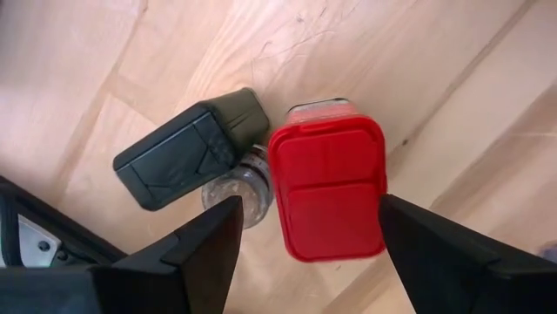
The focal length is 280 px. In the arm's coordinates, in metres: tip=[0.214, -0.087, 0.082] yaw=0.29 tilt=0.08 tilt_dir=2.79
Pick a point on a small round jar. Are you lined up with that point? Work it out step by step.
Small round jar: pixel (244, 188)
Going straight down, the gripper lands at: (306, 197)
Offset right in the picture ≈ -0.033 m
Offset up in the picture ≈ -0.008 m (measured in the arm's xy plane; from this camera angle, the point appears above the landing spot)
Picture right, in the arm's axes = (cos(yaw), sin(yaw)) = (cos(0.29), sin(0.29)) = (0.958, 0.286)
Picture up, in the arm's axes = (-sin(yaw), cos(yaw)) = (-0.286, 0.958)
Move = offset right · picture right + offset up · picture up = -0.033 · (0.958, 0.286) + (-0.008) · (-0.286, 0.958) = (-0.029, -0.017) m
Target = tip + move = (0.214, -0.087) + (-0.029, -0.017) = (0.185, -0.104) m
Distance to move = √((-0.029)² + (-0.017)²) = 0.034 m
Lined up (within 0.02 m)? 0.034 ≥ 0.02, so no
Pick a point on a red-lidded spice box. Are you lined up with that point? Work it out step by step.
Red-lidded spice box: pixel (329, 188)
Going straight down, the gripper lands at: (306, 197)
Offset right in the picture ≈ 0.009 m
Offset up in the picture ≈ 0.005 m
Picture right, in the arm's axes = (cos(yaw), sin(yaw)) = (cos(0.29), sin(0.29)) = (0.958, 0.286)
Picture up, in the arm's axes = (-sin(yaw), cos(yaw)) = (-0.286, 0.958)
Move = offset right · picture right + offset up · picture up = 0.009 · (0.958, 0.286) + 0.005 · (-0.286, 0.958) = (0.007, 0.007) m
Target = tip + move = (0.214, -0.087) + (0.007, 0.007) = (0.221, -0.080) m
Distance to move = √(0.007² + 0.007²) = 0.010 m
Lined up (within 0.02 m)? 0.010 < 0.02, so yes
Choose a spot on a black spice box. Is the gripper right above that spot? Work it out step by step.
Black spice box: pixel (188, 157)
Going straight down, the gripper lands at: (306, 197)
Offset right in the picture ≈ -0.050 m
Offset up in the picture ≈ 0.017 m
Picture right, in the arm's axes = (cos(yaw), sin(yaw)) = (cos(0.29), sin(0.29)) = (0.958, 0.286)
Picture up, in the arm's axes = (-sin(yaw), cos(yaw)) = (-0.286, 0.958)
Move = offset right · picture right + offset up · picture up = -0.050 · (0.958, 0.286) + 0.017 · (-0.286, 0.958) = (-0.053, 0.002) m
Target = tip + move = (0.214, -0.087) + (-0.053, 0.002) = (0.161, -0.085) m
Distance to move = √((-0.053)² + 0.002²) = 0.053 m
Lined up (within 0.02 m)? 0.053 ≥ 0.02, so no
